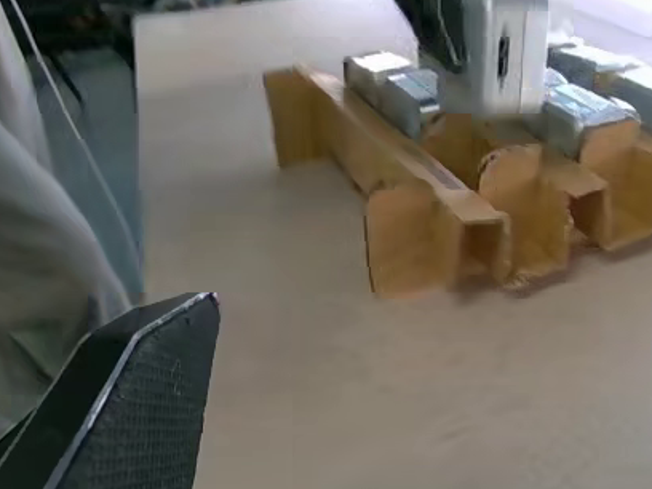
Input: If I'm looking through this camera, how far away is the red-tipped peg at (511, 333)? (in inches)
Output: I can't answer that: there isn't a red-tipped peg in the photo.
Input: Camera-wise, the spot at pixel (218, 237) or the spot at pixel (374, 275), which is closer?
Output: The spot at pixel (374, 275).
Input: Any tray in view?
Output: Yep
